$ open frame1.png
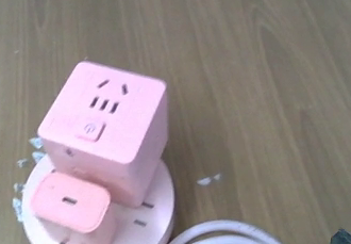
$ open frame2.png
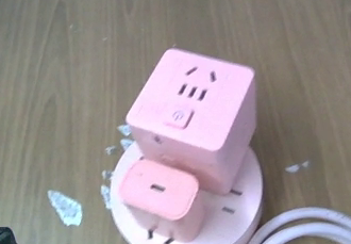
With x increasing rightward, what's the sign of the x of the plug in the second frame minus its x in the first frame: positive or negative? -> positive
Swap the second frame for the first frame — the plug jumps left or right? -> left
